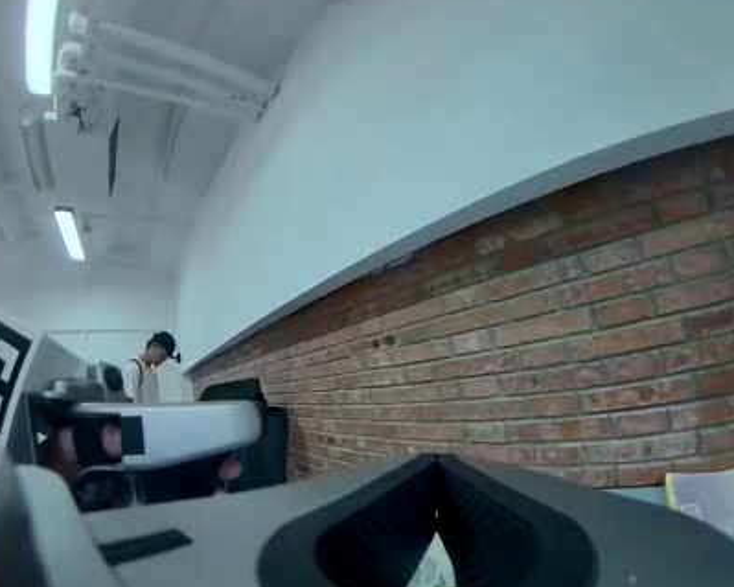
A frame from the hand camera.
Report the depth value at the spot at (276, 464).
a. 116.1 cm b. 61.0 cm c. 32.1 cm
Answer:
a
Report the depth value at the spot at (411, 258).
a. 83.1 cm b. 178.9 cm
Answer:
a
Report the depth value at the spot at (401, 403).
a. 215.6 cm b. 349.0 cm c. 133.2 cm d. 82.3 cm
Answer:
d
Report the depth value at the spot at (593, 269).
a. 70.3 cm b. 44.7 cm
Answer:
b
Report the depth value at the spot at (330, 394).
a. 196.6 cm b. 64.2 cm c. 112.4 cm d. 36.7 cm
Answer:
c
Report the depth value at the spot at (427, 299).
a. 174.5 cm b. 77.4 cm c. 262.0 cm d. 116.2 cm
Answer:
b
